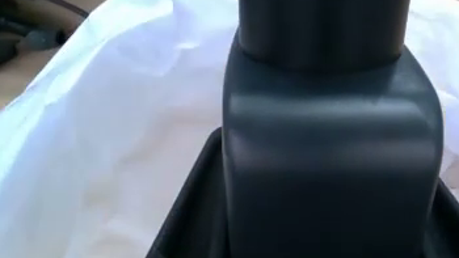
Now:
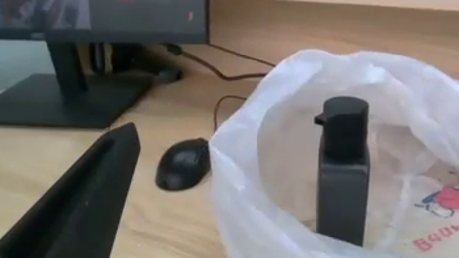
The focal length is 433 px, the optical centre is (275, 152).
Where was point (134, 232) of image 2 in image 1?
out of view
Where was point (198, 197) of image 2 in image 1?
hidden
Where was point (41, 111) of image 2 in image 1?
out of view
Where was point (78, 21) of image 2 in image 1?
out of view
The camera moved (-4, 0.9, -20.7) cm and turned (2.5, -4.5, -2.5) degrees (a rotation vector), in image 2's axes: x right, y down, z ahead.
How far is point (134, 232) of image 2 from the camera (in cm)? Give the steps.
Same point in image 1: out of view, so can't triangulate
Depth: about 39.7 cm
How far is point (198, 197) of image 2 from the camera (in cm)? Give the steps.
Same point in image 1: hidden, so can't triangulate
Depth: about 44.2 cm
